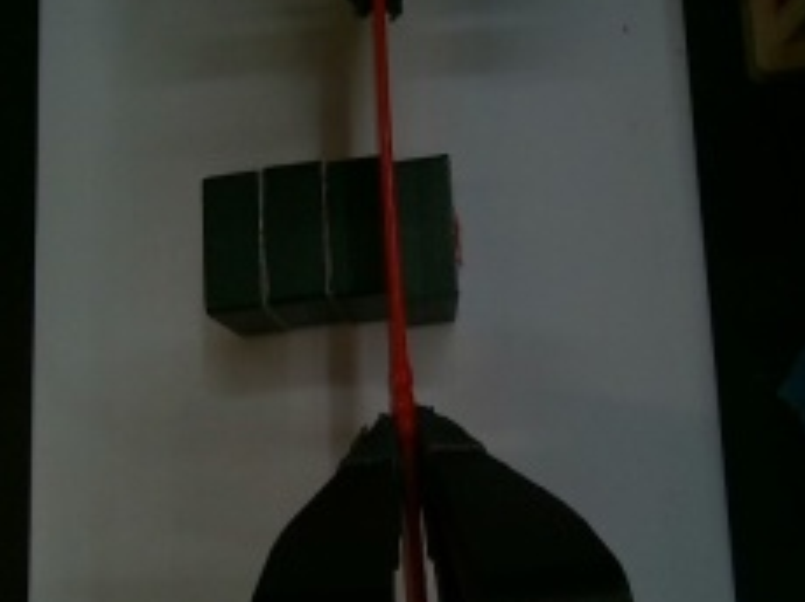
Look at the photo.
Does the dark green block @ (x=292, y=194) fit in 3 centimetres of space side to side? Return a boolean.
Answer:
True
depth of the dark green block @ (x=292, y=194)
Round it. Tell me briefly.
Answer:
About 16 centimetres from the camera.
